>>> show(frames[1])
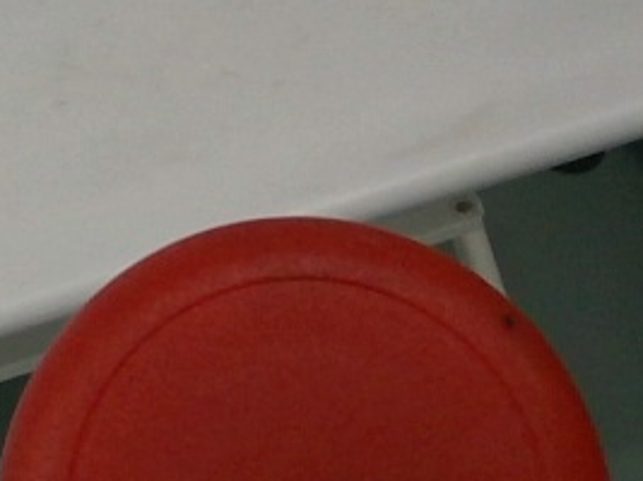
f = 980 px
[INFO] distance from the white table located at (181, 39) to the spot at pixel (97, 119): 83 mm.
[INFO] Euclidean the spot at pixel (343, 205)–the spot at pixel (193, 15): 206 mm.
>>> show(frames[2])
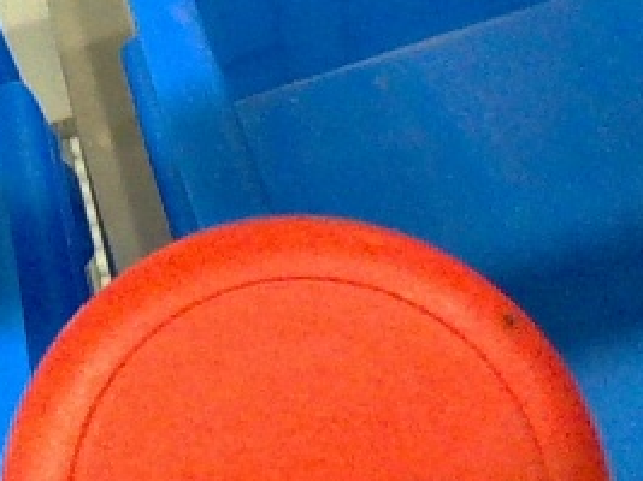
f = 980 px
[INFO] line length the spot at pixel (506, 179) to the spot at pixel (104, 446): 346 mm.
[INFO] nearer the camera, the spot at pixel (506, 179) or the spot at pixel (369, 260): The spot at pixel (369, 260).
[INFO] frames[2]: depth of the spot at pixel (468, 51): 428 mm.
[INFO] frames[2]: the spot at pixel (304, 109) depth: 414 mm.
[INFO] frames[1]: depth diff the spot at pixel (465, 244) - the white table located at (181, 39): -79 mm.
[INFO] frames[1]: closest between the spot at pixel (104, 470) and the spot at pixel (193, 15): The spot at pixel (104, 470).
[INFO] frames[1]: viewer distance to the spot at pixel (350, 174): 494 mm.
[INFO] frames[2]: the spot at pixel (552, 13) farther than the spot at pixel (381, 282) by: 374 mm.
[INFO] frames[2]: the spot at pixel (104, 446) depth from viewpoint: 59 mm.
